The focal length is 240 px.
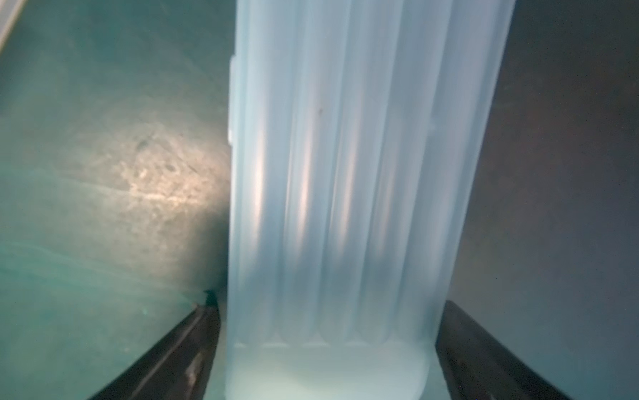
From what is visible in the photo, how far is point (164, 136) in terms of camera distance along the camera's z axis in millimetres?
77

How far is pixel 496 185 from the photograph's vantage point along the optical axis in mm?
102

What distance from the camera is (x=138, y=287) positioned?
89mm

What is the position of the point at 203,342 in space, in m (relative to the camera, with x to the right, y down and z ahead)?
(-0.042, 0.047, 0.089)

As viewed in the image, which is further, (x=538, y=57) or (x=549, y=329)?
(x=549, y=329)

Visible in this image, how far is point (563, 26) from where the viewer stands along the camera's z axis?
3.52 inches

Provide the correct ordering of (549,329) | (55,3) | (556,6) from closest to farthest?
1. (55,3)
2. (556,6)
3. (549,329)

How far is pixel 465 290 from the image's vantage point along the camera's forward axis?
11.3 centimetres

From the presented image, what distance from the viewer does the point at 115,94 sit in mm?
72

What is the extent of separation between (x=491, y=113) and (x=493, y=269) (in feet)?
0.21

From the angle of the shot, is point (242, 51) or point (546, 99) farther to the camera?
point (546, 99)

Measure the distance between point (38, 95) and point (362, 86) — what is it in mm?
96

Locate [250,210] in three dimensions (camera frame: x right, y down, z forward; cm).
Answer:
(-2.1, 0.3, 7.3)

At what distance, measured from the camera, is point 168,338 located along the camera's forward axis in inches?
3.11

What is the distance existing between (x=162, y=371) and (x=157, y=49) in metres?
0.09

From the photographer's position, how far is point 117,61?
0.231 ft

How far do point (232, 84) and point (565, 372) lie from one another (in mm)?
215

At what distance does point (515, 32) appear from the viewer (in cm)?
8.7

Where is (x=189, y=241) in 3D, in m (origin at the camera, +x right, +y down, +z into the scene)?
(-0.047, 0.014, 0.087)

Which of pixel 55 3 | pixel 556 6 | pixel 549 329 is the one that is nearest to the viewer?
pixel 55 3

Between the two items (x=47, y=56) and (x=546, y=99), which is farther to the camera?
(x=546, y=99)

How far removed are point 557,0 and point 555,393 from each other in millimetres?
120

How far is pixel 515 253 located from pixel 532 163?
0.04 m
